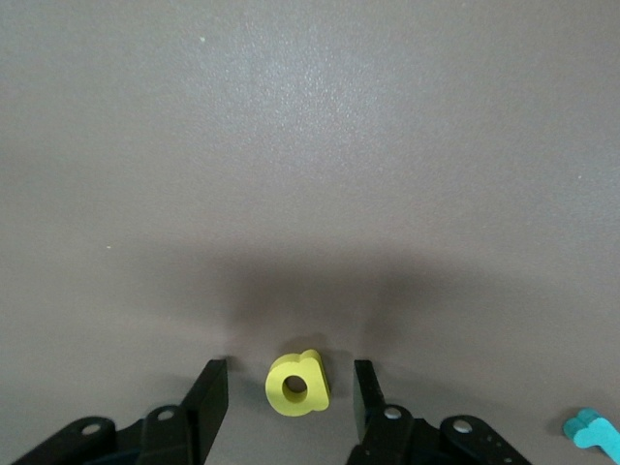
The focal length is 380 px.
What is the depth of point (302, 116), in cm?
14.8
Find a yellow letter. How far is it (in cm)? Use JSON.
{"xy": [304, 365], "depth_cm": 15.5}
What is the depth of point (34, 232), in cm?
15.7
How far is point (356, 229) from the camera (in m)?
0.153
